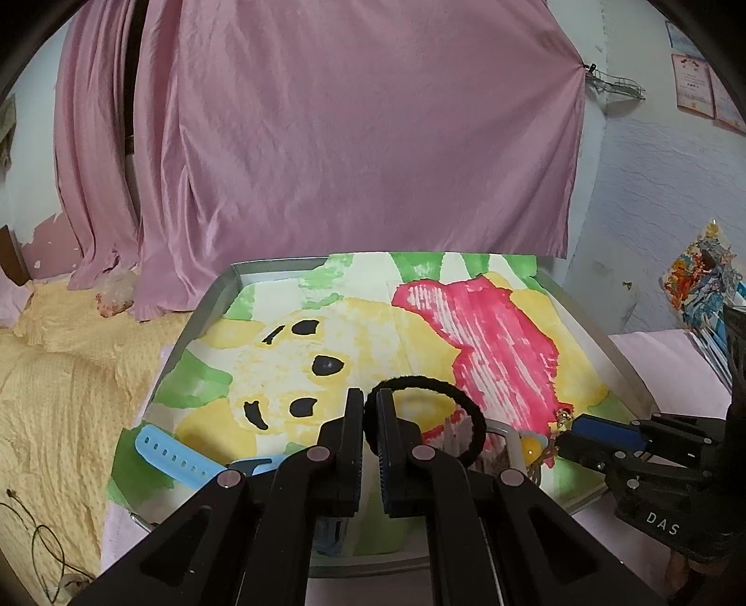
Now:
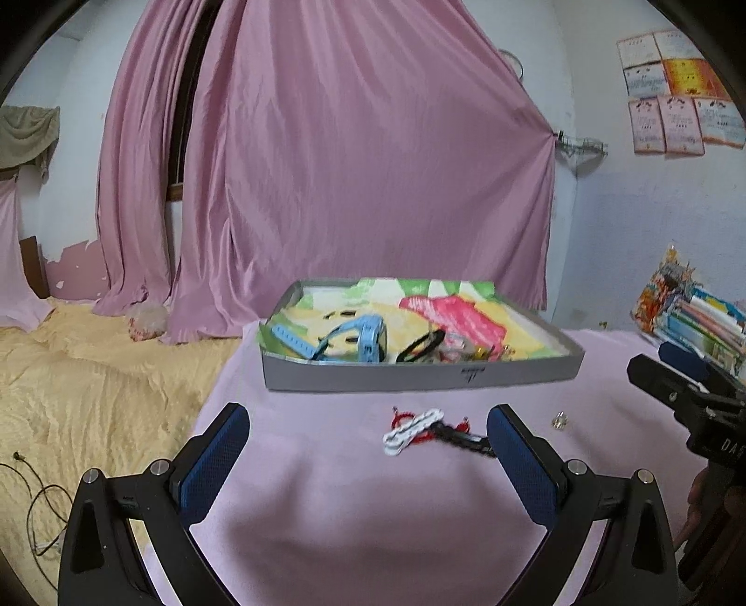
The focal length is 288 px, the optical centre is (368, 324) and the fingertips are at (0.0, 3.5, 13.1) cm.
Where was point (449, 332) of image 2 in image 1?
[475, 366]
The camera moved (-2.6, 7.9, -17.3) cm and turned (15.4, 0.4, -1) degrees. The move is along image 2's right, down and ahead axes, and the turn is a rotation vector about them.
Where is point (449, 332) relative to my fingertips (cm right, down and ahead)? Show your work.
In image 1: (475, 366)
Lens distortion: small
Without the rotation = (475, 366) rotated by (-15.4, -0.4, 1) degrees = (480, 452)
Parallax in y = 452 - 332 = 120 px
Pixels from centre = 452 - 324 = 128 px
Depth = (focal length * move down - pixels from centre * move ahead) / parallax = (288 * 7.9 - 128 * (-17.3)) / 120 = (2275.2 - (-2214.4)) / 120 = 4489.6 / 120 = 37.4 cm
Right of the camera ~ 10.7 cm
Down from the camera ~ 1.0 cm
From the fingertips = (right, down, depth) - fingertips = (10.7, 1.0, 37.4) - (0.0, 3.5, 13.1) = (10.7, -2.5, 24.3) cm
Between the fingers? no
